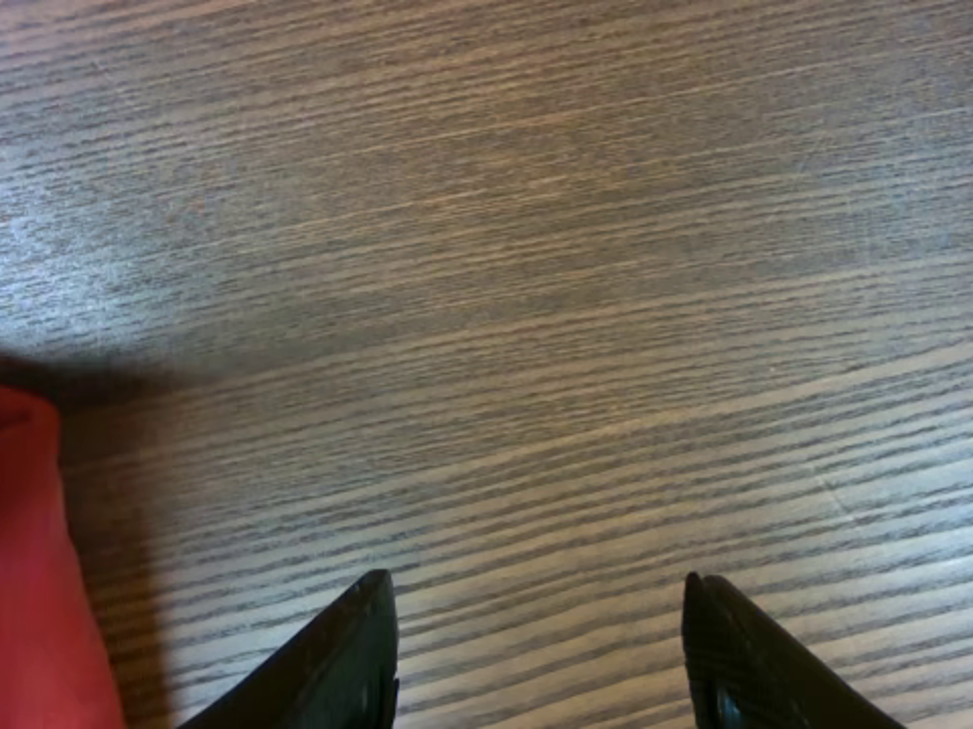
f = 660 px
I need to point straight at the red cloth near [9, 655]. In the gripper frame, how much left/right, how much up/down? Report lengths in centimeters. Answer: left: 12; down: 4
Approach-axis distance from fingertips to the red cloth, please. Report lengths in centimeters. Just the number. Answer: 3
